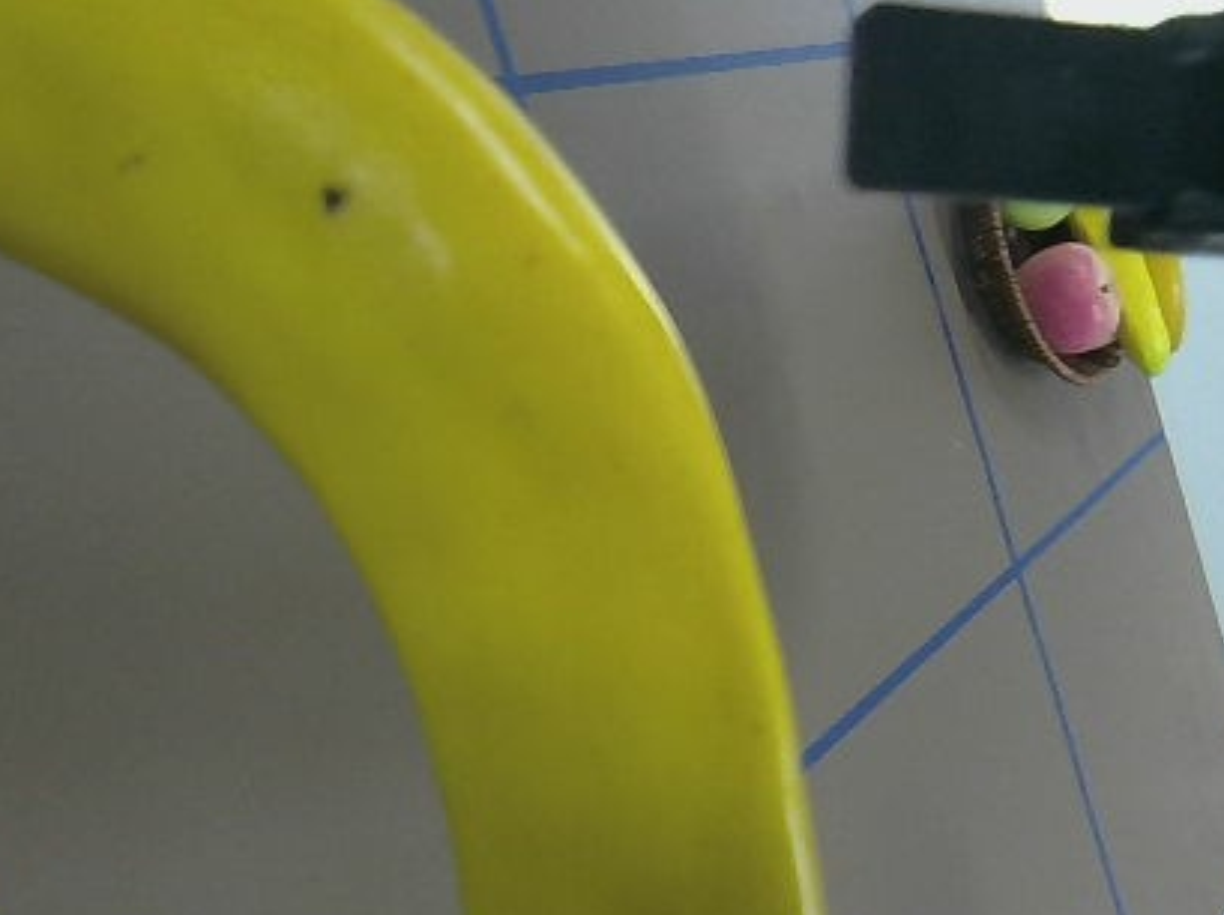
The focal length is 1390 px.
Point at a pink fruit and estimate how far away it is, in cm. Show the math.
Position in the image: (1069, 294)
Endpoints: (1048, 250), (1097, 349)
Apparent size = sqrt((1097 - 1048)^2 + (349 - 250)^2) = 110 px
Real size: about 8.5 cm
Depth = focal length * real size / apparent size = 1390 * 8.5 / 110 = 107.4 cm
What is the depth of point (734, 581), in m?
0.124
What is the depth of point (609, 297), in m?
0.123
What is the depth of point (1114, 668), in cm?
114.6
